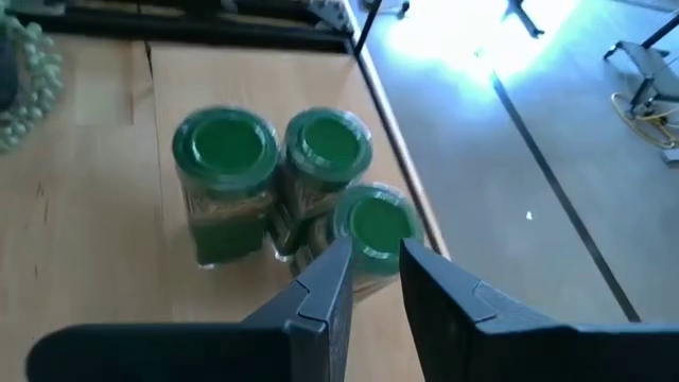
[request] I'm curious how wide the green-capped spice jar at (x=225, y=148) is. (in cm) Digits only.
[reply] 4.0
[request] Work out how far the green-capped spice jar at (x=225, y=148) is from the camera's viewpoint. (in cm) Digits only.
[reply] 14.9
